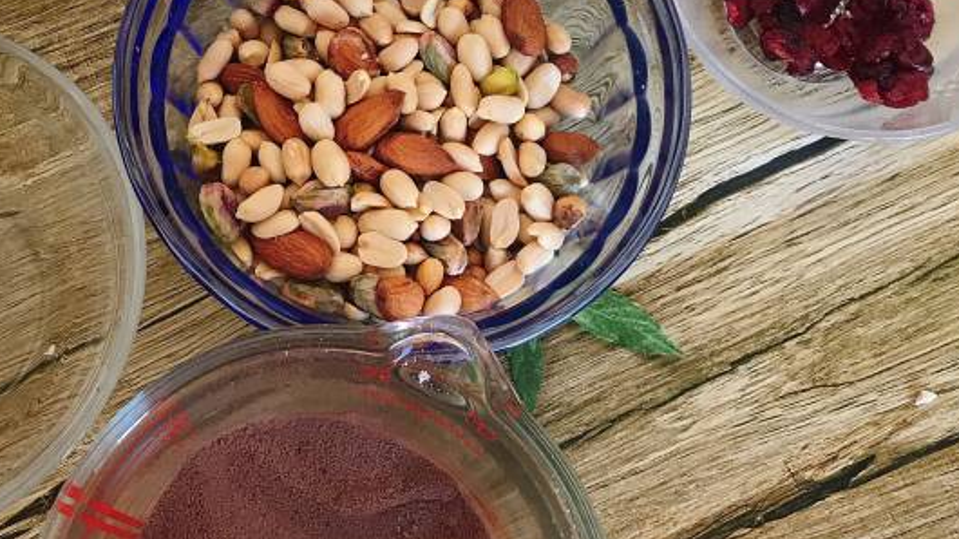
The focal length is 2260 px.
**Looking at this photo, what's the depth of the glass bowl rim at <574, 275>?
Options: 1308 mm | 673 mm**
673 mm

